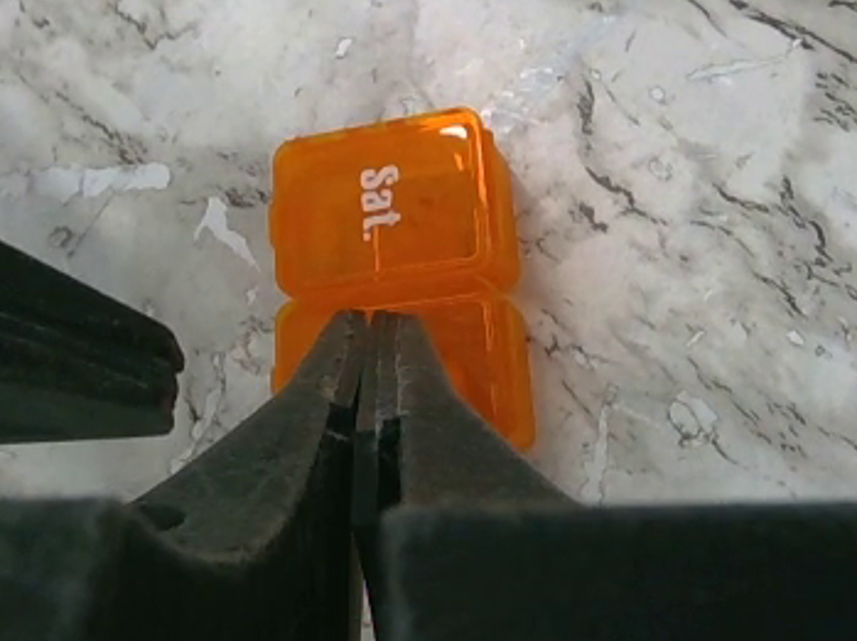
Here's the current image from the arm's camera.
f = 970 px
The TCP must translate sideways to align with the orange box @ (394, 212), by 0.3 cm right.
The approach depth from the fingertips to the orange box @ (394, 212) is about 1.9 cm.
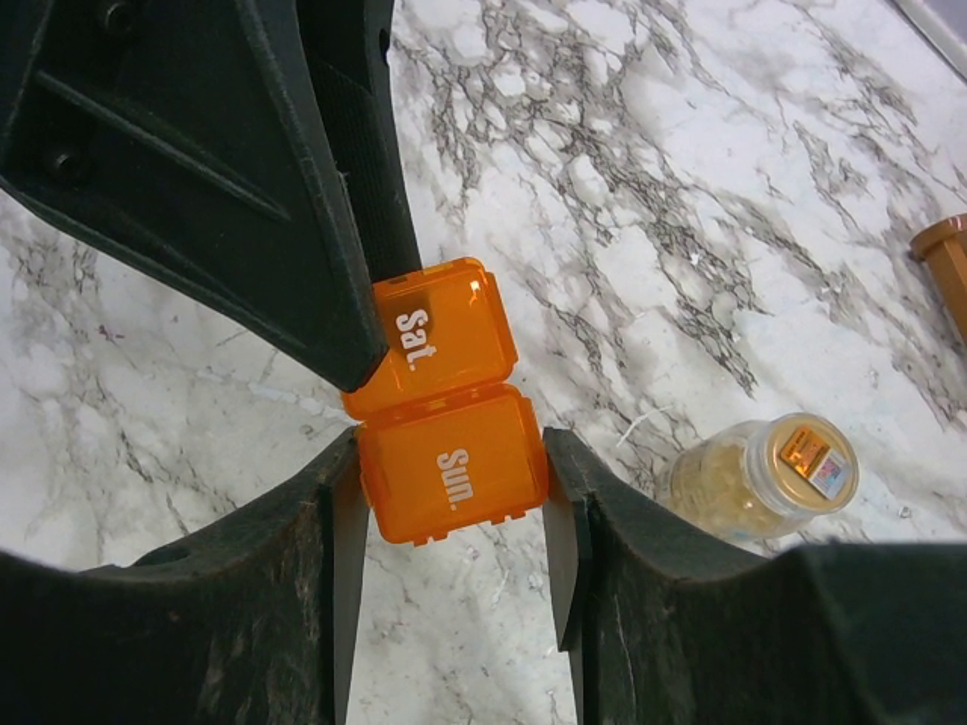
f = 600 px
The TCP must translate sideways to align with the jar, by 11.3 cm right.
The approach depth from the fingertips to the jar is about 2.9 cm.
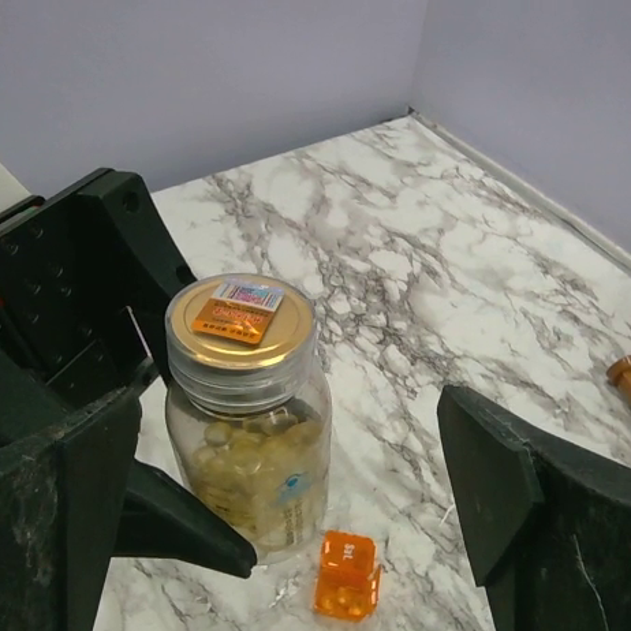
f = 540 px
The TCP must translate sideways to align with the jar, by 1.0 cm left.
The approach depth from the fingertips to the small orange box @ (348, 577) is about 2.9 cm.
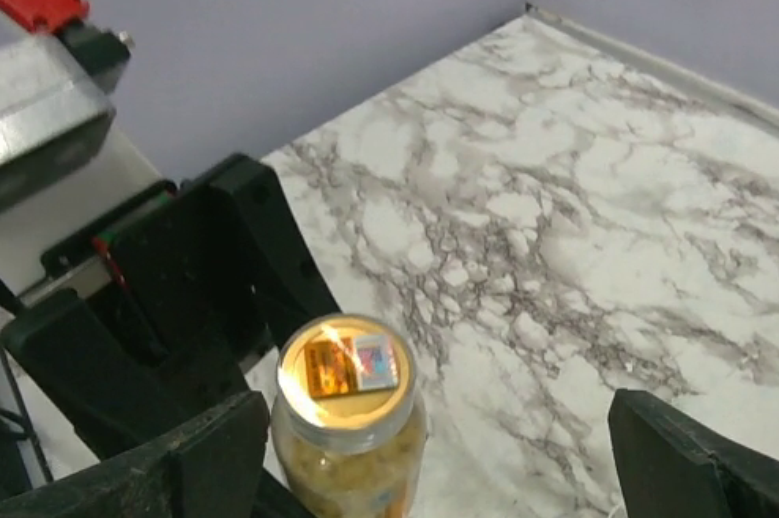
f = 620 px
The TCP must translate sideways to align with the jar, by 2.5 cm left.
The approach depth from the fingertips to the lid @ (346, 369) is about 2.1 cm.
